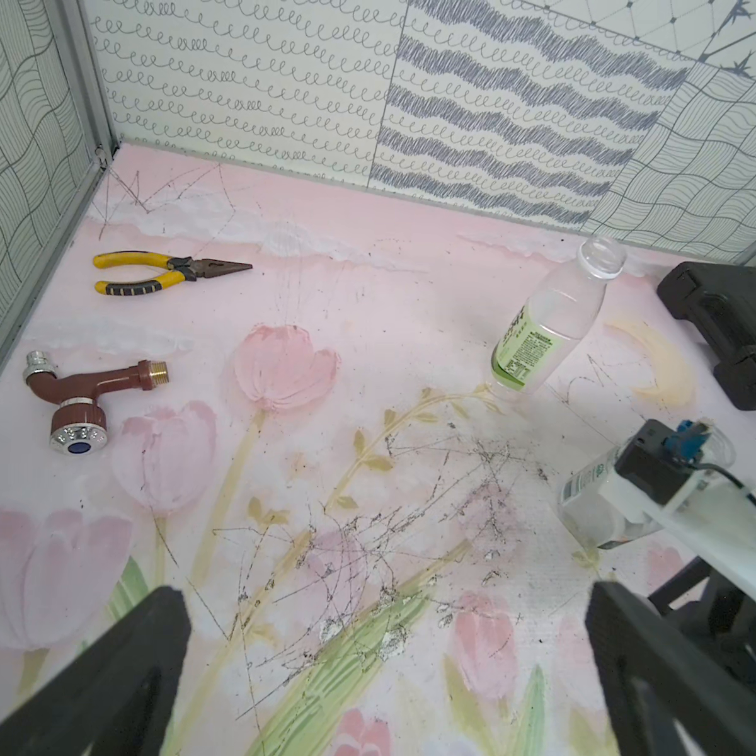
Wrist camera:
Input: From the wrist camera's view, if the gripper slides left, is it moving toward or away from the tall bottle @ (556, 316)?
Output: Away from
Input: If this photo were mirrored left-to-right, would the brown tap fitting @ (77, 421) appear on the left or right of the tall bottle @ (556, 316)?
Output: Right
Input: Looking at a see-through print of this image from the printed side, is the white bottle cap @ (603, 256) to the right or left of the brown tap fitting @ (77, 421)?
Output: Right
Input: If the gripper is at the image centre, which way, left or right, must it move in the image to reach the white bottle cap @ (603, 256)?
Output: Right
